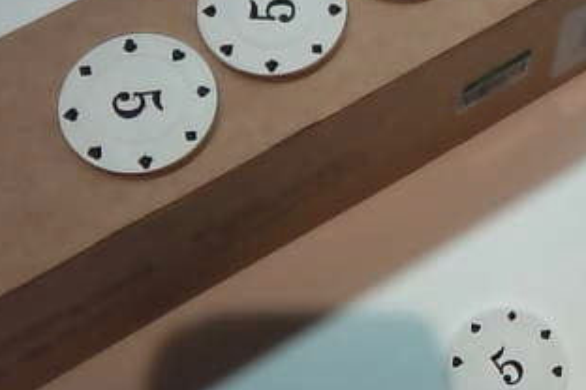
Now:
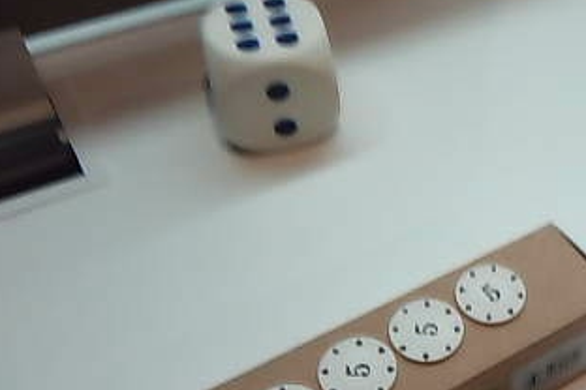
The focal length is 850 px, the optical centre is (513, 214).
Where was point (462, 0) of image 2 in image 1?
out of view
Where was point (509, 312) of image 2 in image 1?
out of view
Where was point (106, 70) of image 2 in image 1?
out of view
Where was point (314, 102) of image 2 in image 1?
out of view
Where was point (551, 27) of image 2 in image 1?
out of view
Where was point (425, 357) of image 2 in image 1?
out of view
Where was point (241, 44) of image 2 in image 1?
out of view
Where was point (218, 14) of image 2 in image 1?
out of view
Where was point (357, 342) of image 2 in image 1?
out of view
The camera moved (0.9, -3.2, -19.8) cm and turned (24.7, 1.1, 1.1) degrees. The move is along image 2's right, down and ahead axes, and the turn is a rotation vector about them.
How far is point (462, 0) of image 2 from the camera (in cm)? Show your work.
Same point in image 1: out of view, so can't triangulate
Depth ~ 74.9 cm
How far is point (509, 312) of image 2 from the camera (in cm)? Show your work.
Same point in image 1: out of view, so can't triangulate
Depth ~ 45.5 cm
